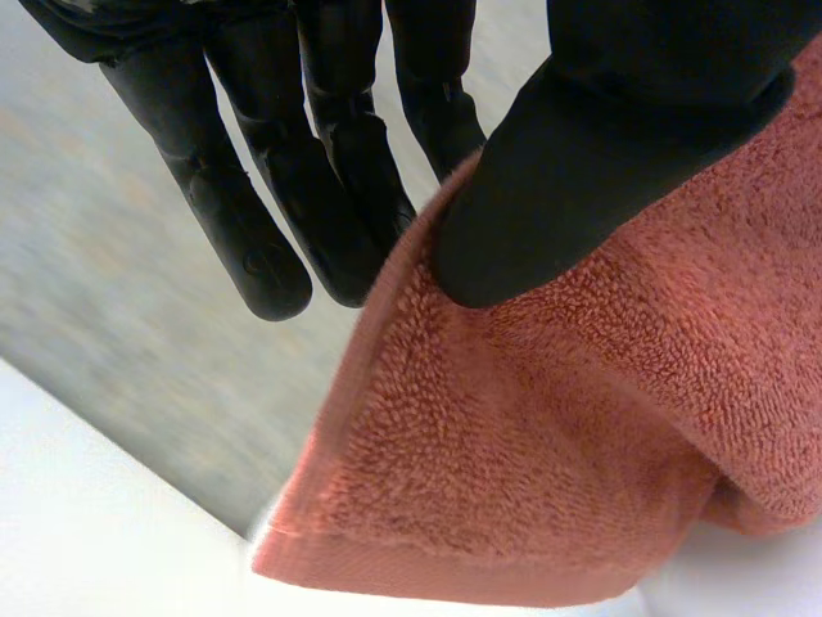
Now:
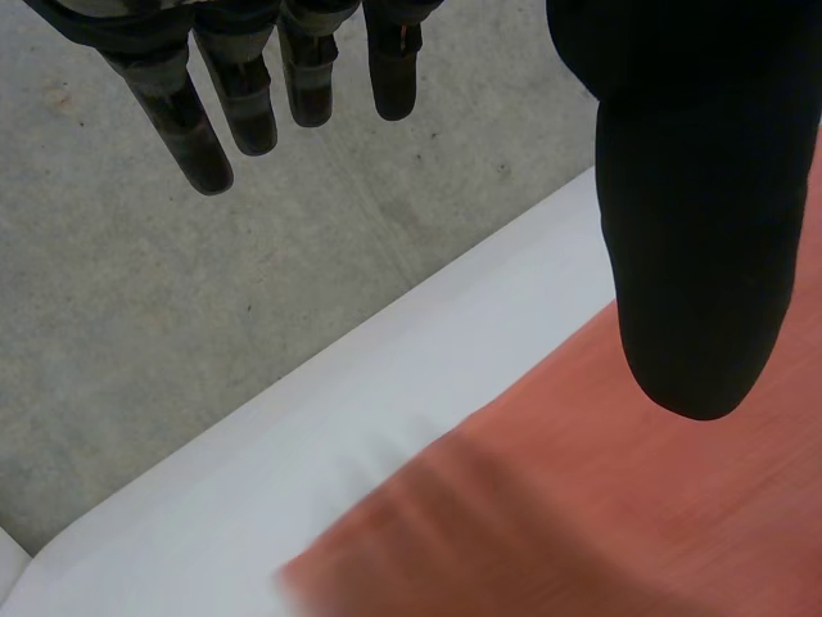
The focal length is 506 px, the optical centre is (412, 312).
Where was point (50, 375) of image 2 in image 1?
[222, 400]
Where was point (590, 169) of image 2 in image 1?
hidden
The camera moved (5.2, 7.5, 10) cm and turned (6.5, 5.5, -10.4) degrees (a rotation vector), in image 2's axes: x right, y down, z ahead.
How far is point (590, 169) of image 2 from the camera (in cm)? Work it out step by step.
In image 1: hidden, so can't triangulate
Depth: about 81.3 cm
